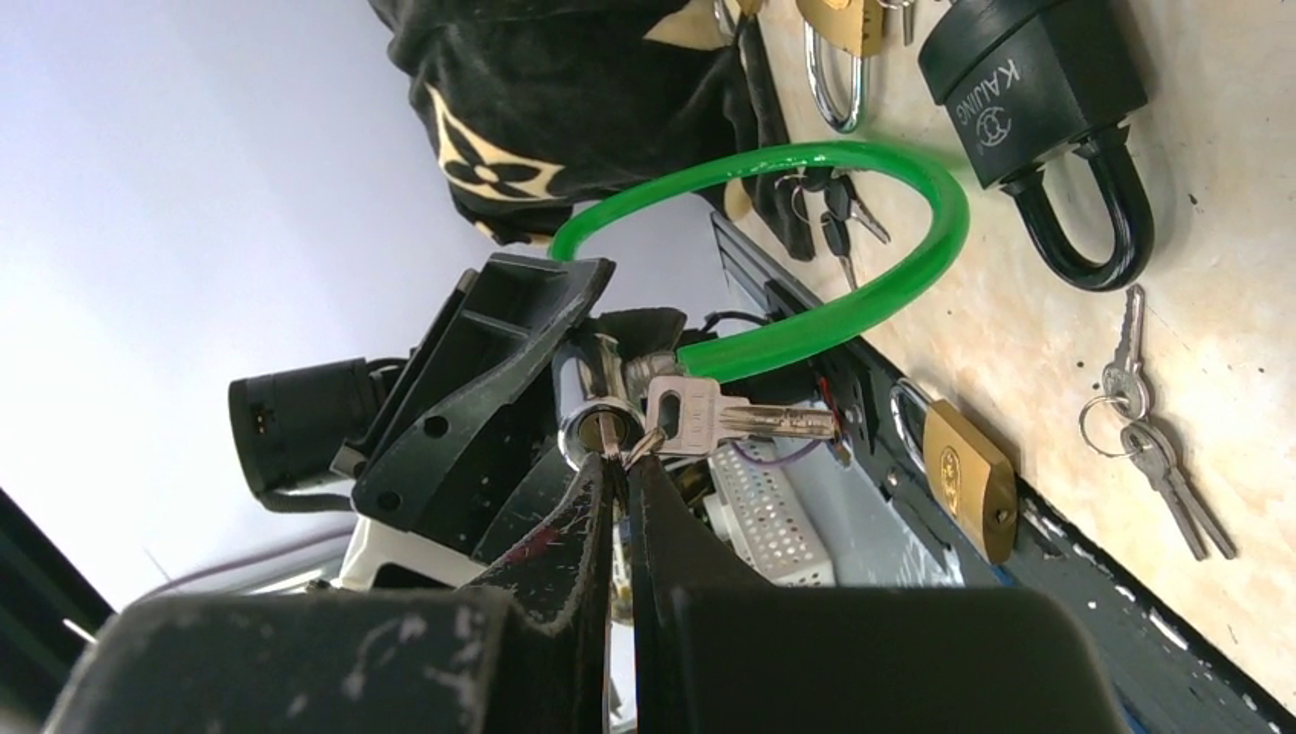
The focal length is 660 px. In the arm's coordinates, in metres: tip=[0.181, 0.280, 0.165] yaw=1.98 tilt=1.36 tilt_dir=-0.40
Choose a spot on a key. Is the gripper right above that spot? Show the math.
Key: pixel (1122, 373)
Going straight down, the gripper lands at: (1262, 277)
Gap right in the image ≈ 0.025 m (measured in the arm's xy plane; from this camera angle, the point appears left of the landing spot)
Gap up in the image ≈ -0.050 m
Image right, in the arm's axes = (cos(yaw), sin(yaw)) = (cos(1.98), sin(1.98)) = (-0.398, 0.917)
Image up, in the arm's axes = (-sin(yaw), cos(yaw)) = (-0.917, -0.398)
Move = gap right × image right + gap up × image up = 0.025 × (-0.398, 0.917) + (-0.050) × (-0.917, -0.398) = (0.036, 0.043) m
Target = tip + move = (0.181, 0.280) + (0.036, 0.043) = (0.217, 0.323) m
Length of the move = √(0.036² + 0.043²) = 0.056 m
Lined up (within 0.02 m)? 0.056 ≥ 0.02, so no
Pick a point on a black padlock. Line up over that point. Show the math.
Black padlock: pixel (1023, 60)
Going straight down, the gripper lands at: (1262, 277)
Gap right in the image ≈ -0.067 m
Gap up in the image ≈ -0.018 m (measured in the arm's xy plane; from this camera angle, the point appears above the landing spot)
Image right, in the arm's axes = (cos(yaw), sin(yaw)) = (cos(1.98), sin(1.98)) = (-0.398, 0.917)
Image up, in the arm's axes = (-sin(yaw), cos(yaw)) = (-0.917, -0.398)
Move = gap right × image right + gap up × image up = -0.067 × (-0.398, 0.917) + (-0.018) × (-0.917, -0.398) = (0.043, -0.054) m
Target = tip + move = (0.181, 0.280) + (0.043, -0.054) = (0.224, 0.226) m
Length of the move = √(0.043² + (-0.054)²) = 0.069 m
Lined up before moving (within 0.02 m)? 0.069 ≥ 0.02, so no
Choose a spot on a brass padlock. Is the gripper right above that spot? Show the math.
Brass padlock: pixel (965, 465)
Going straight down, the gripper lands at: (1262, 277)
Gap right in the image ≈ 0.068 m (measured in the arm's xy plane; from this camera angle, the point appears left of the landing spot)
Gap up in the image ≈ -0.146 m
Image right, in the arm's axes = (cos(yaw), sin(yaw)) = (cos(1.98), sin(1.98)) = (-0.398, 0.917)
Image up, in the arm's axes = (-sin(yaw), cos(yaw)) = (-0.917, -0.398)
Move = gap right × image right + gap up × image up = 0.068 × (-0.398, 0.917) + (-0.146) × (-0.917, -0.398) = (0.107, 0.120) m
Target = tip + move = (0.181, 0.280) + (0.107, 0.120) = (0.288, 0.400) m
Length of the move = √(0.107² + 0.120²) = 0.161 m
Lined up (within 0.02 m)? 0.161 ≥ 0.02, so no
